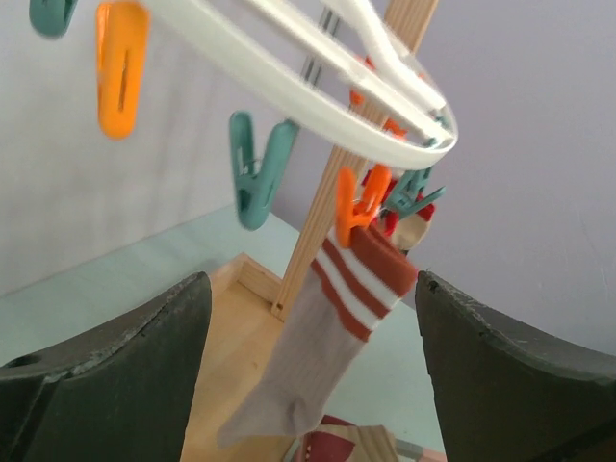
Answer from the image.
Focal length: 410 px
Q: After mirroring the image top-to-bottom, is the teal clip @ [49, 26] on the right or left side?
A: left
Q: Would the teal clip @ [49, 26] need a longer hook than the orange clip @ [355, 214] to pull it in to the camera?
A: no
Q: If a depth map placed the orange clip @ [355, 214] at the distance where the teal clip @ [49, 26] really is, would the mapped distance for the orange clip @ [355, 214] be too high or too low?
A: too low
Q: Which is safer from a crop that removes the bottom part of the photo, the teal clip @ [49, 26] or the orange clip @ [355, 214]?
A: the teal clip
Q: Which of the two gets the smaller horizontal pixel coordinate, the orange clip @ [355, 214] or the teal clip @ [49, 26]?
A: the teal clip
